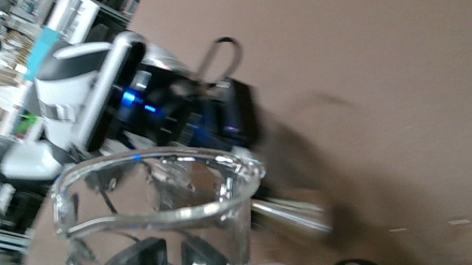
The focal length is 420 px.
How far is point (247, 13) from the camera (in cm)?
68.4
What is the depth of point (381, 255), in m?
0.328
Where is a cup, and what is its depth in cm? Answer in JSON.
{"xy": [153, 221], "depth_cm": 9.5}
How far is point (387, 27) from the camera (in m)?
0.415
